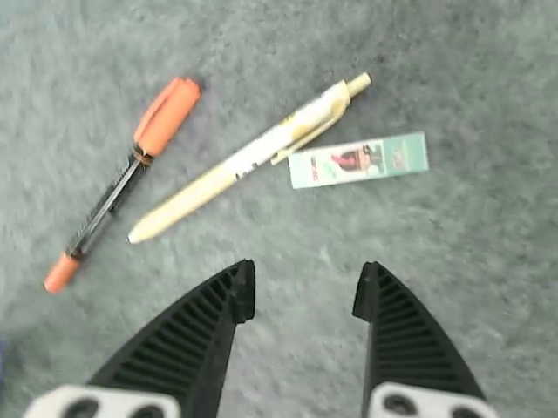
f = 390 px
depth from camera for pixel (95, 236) 21.7 cm
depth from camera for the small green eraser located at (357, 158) 17.3 cm
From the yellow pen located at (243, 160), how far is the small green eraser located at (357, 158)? 5.5 cm
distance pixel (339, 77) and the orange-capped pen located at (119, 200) 12.9 cm
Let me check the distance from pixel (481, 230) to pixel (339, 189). 6.7 cm
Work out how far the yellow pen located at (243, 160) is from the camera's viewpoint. 19.0 cm
